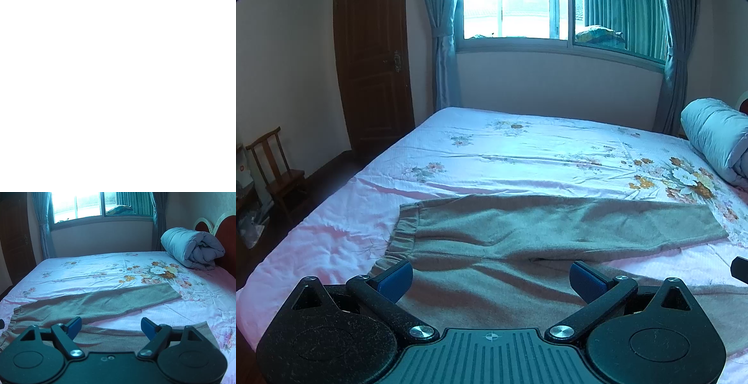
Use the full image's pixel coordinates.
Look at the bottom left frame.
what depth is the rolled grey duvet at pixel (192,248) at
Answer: Its depth is about 0.732m.
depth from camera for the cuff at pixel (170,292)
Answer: It's 0.571m away.
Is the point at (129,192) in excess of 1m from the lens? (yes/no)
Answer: Yes.
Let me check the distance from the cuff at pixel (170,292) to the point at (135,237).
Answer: About 1.320m apart.
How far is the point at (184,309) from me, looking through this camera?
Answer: Depth: 0.464m.
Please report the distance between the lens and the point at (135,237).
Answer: Maybe 1.639m.
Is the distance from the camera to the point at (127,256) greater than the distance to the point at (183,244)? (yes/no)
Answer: Yes.
